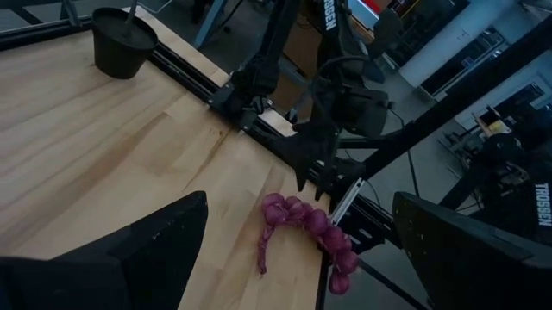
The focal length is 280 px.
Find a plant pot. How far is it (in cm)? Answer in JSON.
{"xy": [123, 42], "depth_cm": 52.8}
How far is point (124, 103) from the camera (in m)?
0.572
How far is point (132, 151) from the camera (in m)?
0.514
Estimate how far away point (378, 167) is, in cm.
70.1
